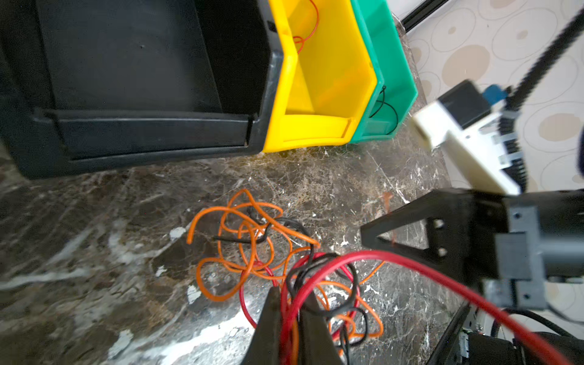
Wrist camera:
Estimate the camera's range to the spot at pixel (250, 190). It's 18.0 cm away.
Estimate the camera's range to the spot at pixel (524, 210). It's 12.4 cm away.
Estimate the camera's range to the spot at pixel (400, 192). It's 35.8 cm away.
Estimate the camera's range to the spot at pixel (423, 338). It's 30.0 cm away.
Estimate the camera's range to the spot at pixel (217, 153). It's 13.6 cm away.
